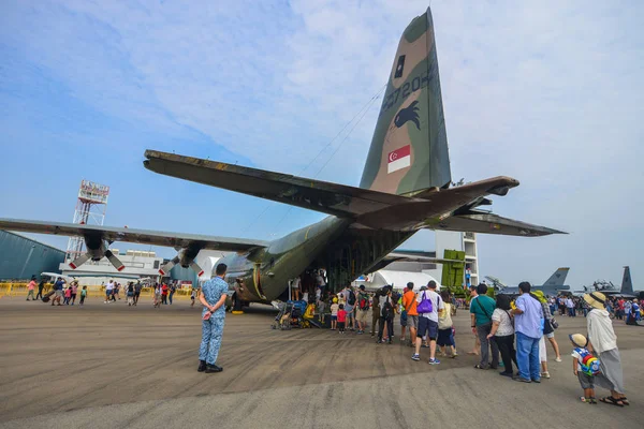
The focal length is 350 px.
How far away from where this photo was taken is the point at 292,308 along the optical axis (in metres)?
11.8

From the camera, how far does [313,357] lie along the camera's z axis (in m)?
6.68

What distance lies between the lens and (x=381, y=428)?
11.0 feet

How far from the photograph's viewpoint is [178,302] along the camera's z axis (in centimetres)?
2862

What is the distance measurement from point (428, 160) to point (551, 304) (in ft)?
90.4

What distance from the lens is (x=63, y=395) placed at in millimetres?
3982

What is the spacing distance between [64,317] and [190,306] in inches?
481

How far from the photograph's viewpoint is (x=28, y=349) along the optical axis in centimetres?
652

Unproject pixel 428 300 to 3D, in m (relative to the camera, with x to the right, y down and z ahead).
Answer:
(2.16, 1.74, 6.99)

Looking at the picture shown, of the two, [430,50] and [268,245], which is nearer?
[430,50]

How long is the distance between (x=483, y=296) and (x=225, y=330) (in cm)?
722

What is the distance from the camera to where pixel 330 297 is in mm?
13477

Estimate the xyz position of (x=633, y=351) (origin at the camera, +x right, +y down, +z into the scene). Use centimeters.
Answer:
(852, 374, 946)

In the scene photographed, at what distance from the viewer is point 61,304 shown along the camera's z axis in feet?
68.5

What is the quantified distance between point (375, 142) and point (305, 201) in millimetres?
3547

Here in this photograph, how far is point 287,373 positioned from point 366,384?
1.26m

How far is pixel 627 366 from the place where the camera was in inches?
285

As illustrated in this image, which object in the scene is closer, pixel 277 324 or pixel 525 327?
pixel 525 327

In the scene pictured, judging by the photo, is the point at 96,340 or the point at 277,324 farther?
the point at 277,324

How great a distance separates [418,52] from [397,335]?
330 inches

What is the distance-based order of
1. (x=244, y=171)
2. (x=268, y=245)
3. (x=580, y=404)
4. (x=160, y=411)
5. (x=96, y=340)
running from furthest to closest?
(x=268, y=245) > (x=96, y=340) > (x=244, y=171) > (x=580, y=404) > (x=160, y=411)

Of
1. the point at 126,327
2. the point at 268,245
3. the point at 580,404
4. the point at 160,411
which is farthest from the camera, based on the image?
the point at 268,245

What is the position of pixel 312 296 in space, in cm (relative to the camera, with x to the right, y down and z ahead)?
(-37, 334, 1408)
